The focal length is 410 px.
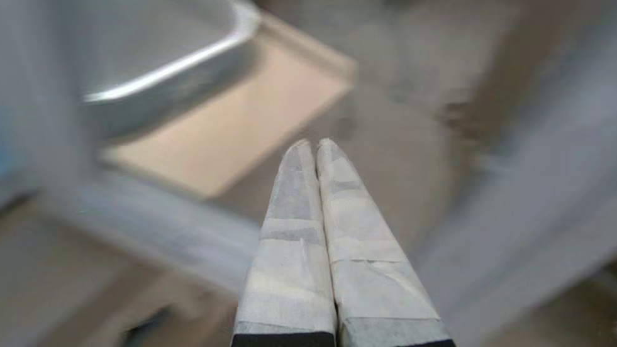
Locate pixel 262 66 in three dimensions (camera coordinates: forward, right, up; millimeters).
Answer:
(646, -74, 169)

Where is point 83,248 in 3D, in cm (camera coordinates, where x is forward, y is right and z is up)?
(38.9, -22.3, -7.4)

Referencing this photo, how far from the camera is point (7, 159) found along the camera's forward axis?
36.7 centimetres

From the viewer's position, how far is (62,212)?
0.401 metres

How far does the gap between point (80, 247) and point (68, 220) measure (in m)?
0.036

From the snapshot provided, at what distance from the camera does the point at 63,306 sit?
35.0 cm

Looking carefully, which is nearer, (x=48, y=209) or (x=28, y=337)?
(x=28, y=337)

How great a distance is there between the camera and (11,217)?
1.287 feet

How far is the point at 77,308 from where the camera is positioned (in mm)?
356

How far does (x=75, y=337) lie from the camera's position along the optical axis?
365 mm

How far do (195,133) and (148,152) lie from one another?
0.066 m

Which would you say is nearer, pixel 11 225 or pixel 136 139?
pixel 11 225

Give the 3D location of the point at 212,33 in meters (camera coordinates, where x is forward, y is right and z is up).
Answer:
(0.644, -0.154, 0.223)

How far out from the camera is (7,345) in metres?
0.320

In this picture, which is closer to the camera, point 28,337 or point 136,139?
point 28,337

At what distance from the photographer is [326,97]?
2.037ft

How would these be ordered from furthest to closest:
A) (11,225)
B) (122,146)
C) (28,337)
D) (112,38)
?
(112,38) > (122,146) > (11,225) > (28,337)

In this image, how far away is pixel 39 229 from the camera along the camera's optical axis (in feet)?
1.283

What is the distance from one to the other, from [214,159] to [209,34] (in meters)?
0.252

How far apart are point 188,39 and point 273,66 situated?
13.9 cm

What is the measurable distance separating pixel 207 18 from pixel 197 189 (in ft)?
1.095

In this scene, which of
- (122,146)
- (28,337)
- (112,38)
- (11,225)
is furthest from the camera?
(112,38)

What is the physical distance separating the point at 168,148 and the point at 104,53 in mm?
219
